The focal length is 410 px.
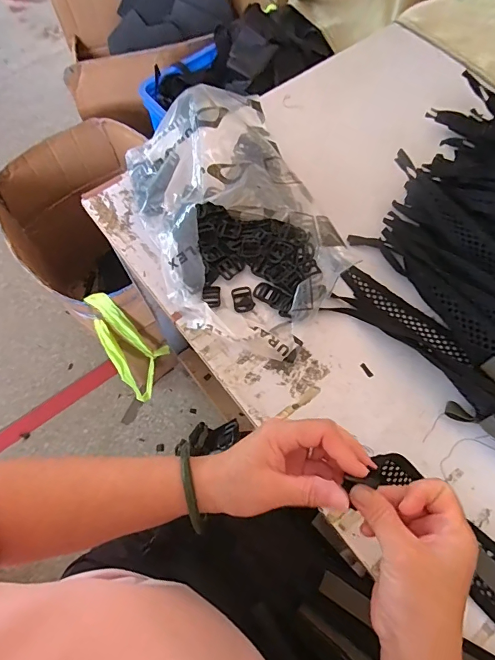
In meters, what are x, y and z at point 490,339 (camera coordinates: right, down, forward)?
(0.280, 0.011, 0.468)

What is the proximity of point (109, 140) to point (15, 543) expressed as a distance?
106.7cm

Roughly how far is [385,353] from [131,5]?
1.346m

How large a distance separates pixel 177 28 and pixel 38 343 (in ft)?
3.650

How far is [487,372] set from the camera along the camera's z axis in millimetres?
458

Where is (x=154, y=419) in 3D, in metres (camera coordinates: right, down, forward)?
(-0.281, 0.271, 1.231)

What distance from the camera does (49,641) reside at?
0.697 ft

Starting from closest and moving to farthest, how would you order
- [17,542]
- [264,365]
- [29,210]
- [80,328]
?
1. [17,542]
2. [264,365]
3. [29,210]
4. [80,328]

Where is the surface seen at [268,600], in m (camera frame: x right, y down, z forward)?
(0.022, 0.281, 0.423)

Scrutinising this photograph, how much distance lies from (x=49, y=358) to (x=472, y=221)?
1.245 meters

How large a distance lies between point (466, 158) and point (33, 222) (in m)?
1.054

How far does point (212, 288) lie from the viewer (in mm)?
548

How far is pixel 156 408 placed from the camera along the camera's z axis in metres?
1.241

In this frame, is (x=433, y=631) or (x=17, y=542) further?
(x=17, y=542)

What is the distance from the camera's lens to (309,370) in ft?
1.645

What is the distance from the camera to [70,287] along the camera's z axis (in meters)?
1.376

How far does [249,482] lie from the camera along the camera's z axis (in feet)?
1.008

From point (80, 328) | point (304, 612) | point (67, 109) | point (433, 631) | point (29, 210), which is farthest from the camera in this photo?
point (67, 109)

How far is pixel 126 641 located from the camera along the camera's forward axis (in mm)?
249

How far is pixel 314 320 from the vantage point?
0.525 metres

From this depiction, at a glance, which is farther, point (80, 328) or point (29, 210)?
point (80, 328)

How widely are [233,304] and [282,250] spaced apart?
0.344 feet

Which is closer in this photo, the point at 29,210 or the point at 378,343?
the point at 378,343
